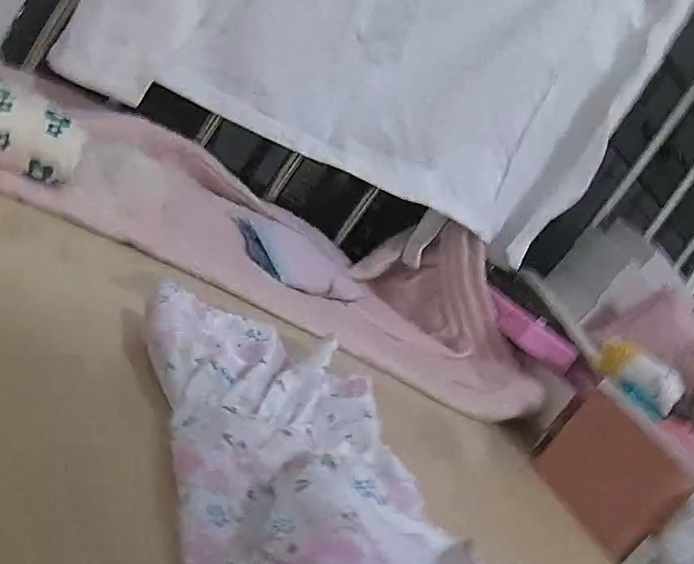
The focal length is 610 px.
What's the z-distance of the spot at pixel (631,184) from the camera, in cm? About 104.3 centimetres
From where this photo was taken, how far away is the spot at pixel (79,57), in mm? About 649 millimetres
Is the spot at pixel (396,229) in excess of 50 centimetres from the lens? Yep
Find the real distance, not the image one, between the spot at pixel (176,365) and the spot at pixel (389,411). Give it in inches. About 11.1 inches
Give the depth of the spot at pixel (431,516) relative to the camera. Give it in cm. About 38.8 centimetres
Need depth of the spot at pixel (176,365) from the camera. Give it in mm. About 300 millimetres
